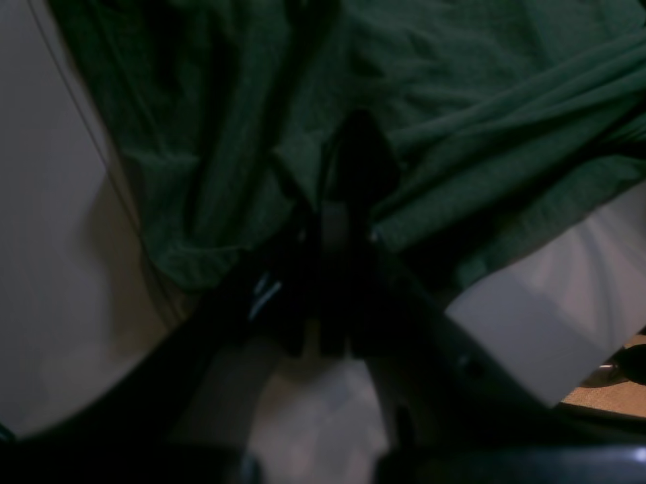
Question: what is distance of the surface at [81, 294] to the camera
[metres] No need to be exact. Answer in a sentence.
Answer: The surface at [81, 294] is at a depth of 0.17m.

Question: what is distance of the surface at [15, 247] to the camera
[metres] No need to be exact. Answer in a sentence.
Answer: The surface at [15, 247] is at a depth of 0.17m.

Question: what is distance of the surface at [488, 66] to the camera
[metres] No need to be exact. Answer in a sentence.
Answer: The surface at [488, 66] is at a depth of 0.25m.

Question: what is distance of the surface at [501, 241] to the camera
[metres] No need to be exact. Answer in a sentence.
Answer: The surface at [501, 241] is at a depth of 0.21m.

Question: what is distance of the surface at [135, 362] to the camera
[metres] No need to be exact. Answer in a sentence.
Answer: The surface at [135, 362] is at a depth of 0.17m.

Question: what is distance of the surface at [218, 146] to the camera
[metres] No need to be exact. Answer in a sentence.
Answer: The surface at [218, 146] is at a depth of 0.20m.

